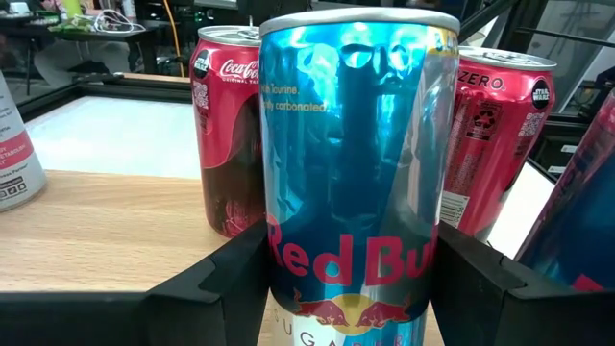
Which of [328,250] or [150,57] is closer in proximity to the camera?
[328,250]

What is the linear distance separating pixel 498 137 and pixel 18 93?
3.602 m

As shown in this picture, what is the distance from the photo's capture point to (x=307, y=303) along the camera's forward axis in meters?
0.080

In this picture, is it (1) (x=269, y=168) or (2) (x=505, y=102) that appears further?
(2) (x=505, y=102)

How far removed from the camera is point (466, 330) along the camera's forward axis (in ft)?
0.234

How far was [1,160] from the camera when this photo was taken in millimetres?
195

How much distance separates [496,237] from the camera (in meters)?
0.297

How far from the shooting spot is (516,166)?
0.169 meters

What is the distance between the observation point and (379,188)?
7.0cm

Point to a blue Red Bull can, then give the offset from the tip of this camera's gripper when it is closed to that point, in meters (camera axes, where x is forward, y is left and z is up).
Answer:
(355,173), offset (-0.041, 0.000, 0.020)

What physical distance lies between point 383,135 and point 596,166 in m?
0.060

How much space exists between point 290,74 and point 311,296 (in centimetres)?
5.4

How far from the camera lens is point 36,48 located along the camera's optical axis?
6.633 feet

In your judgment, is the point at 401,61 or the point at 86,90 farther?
the point at 86,90

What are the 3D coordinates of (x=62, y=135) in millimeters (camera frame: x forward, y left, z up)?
(409, 328, 55)

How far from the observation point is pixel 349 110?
0.066m

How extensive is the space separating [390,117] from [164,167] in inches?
13.66

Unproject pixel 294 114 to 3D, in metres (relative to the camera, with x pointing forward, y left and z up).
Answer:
(0.070, 0.004, 0.014)
